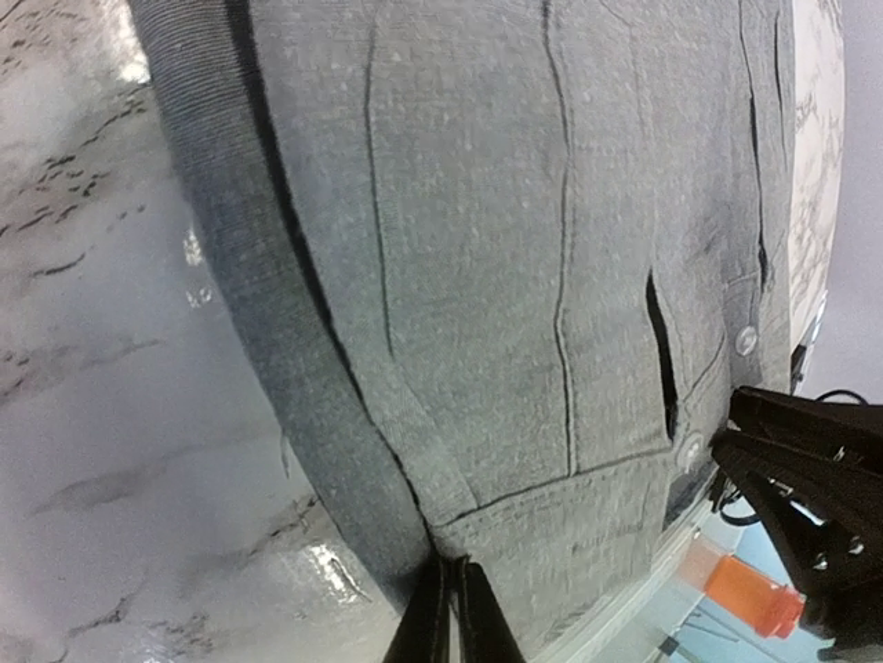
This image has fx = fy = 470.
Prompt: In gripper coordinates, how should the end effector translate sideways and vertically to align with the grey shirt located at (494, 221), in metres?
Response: 0.01 right, 0.07 up

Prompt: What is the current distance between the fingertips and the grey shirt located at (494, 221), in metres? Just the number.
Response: 0.08

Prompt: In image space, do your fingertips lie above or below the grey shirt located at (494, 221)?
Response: below

